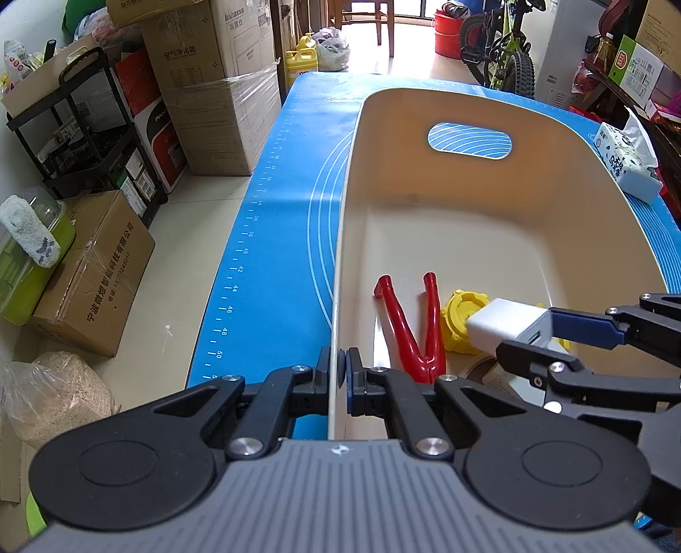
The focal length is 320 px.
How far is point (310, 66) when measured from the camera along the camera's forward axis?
1198mm

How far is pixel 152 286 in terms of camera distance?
78.6cm

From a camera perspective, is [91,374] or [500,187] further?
[91,374]

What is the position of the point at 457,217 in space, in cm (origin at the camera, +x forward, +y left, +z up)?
(29.5, -11.4, 6.1)

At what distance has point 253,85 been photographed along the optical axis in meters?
0.850

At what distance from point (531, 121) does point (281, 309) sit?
10.66 inches

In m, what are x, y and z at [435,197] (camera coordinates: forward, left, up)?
(0.298, -0.093, 0.081)

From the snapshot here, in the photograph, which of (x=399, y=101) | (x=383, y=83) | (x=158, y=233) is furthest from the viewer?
(x=158, y=233)

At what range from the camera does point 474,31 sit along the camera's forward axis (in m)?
1.211

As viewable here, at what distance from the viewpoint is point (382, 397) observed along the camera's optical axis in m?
0.092

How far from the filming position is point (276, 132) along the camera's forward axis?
38.0 centimetres

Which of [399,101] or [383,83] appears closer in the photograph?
[399,101]

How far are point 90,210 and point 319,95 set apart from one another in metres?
0.690

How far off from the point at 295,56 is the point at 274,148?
3.822 ft

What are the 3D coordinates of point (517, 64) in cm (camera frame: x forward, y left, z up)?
(54.2, -41.9, 51.3)

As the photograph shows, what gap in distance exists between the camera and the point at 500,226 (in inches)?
11.37

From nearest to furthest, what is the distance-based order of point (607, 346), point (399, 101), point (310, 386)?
1. point (310, 386)
2. point (607, 346)
3. point (399, 101)

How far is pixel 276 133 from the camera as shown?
0.377 metres

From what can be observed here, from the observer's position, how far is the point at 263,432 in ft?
0.205

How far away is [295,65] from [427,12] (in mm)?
2107

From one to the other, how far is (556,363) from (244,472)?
0.123 meters

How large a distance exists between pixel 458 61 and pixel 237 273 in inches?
86.00

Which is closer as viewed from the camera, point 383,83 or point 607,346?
point 607,346
